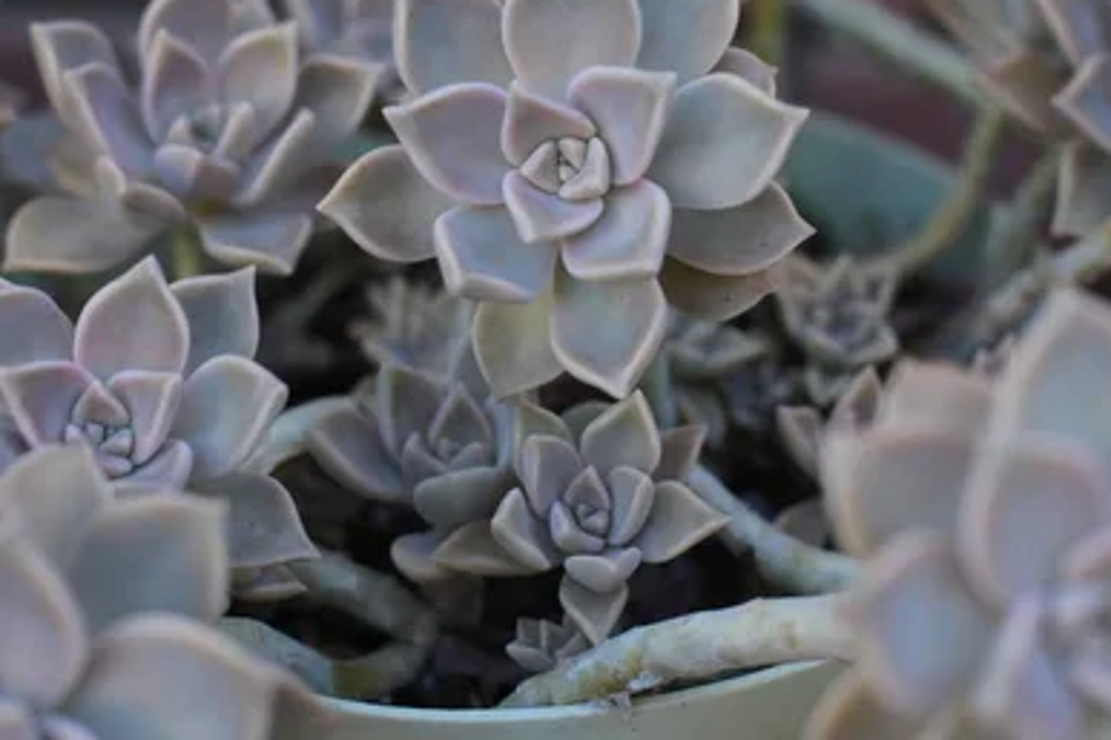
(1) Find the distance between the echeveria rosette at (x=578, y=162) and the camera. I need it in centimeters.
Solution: 47.1
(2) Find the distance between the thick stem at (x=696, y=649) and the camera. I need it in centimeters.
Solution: 44.3
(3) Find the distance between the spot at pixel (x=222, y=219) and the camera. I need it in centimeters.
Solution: 53.9
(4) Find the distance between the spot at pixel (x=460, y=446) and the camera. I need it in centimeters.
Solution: 51.0
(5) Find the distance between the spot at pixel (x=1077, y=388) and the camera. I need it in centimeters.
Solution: 39.1
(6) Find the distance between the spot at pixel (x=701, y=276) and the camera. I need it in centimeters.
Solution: 48.1
